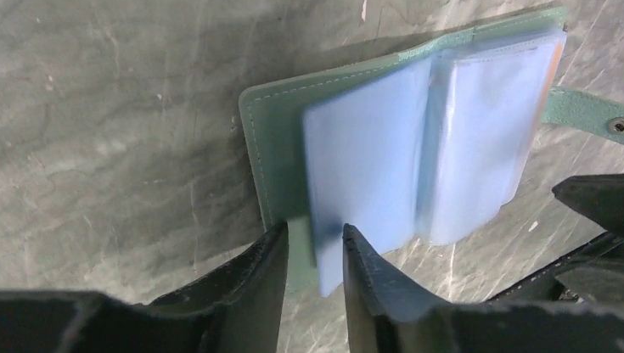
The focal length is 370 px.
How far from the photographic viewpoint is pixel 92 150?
0.107m

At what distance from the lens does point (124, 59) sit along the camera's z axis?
10.0 centimetres

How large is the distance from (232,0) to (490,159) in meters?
0.133

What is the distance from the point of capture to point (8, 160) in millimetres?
99

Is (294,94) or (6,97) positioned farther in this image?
(294,94)

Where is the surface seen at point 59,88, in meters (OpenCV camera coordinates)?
(-0.064, -0.022, 0.096)

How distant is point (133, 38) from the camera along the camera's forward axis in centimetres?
9.8

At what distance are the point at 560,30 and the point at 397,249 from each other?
13.5 centimetres

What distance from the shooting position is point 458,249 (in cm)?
23.7

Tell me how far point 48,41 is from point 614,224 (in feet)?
0.744

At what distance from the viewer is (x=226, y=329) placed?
6.5 centimetres

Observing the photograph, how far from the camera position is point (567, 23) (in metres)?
0.176

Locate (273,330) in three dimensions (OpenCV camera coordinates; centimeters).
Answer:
(-1.3, 5.1, 12.0)

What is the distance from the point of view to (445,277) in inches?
9.80

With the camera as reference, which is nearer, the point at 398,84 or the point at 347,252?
the point at 347,252

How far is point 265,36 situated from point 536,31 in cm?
12.5

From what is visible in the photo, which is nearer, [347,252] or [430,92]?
[347,252]
